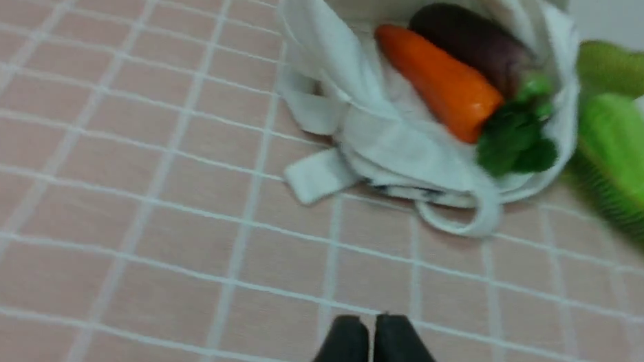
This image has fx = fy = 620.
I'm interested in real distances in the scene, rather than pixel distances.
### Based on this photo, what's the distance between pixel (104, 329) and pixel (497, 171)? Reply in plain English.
roughly 23.5 cm

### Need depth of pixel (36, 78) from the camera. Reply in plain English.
Looks like 34.6 cm.

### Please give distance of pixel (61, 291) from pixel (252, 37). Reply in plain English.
Somewhere around 24.7 cm.

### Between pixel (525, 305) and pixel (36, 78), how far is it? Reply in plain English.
Best guess: 29.0 cm.

